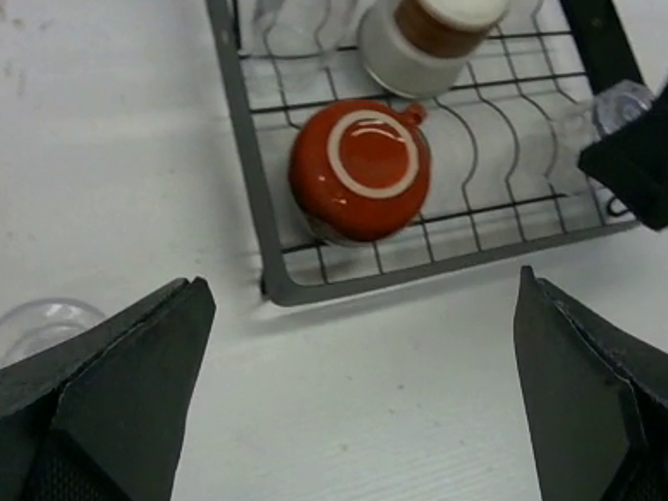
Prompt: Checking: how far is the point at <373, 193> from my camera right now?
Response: 351 mm.

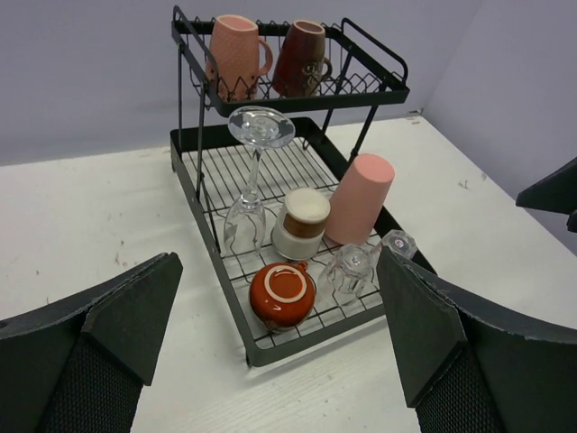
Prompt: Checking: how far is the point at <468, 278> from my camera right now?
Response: 602 mm.

